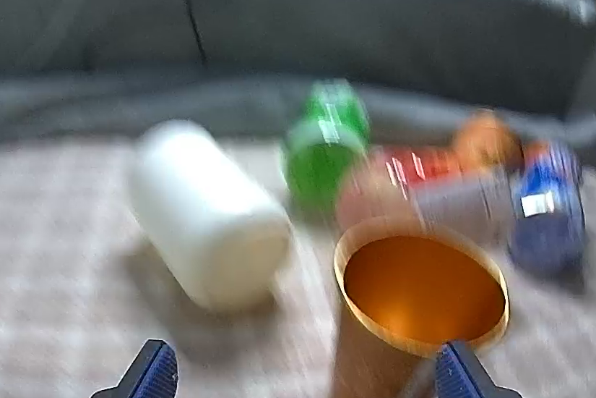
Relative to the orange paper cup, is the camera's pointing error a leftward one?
Yes.
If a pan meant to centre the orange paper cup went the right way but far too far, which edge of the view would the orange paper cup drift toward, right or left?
Left.
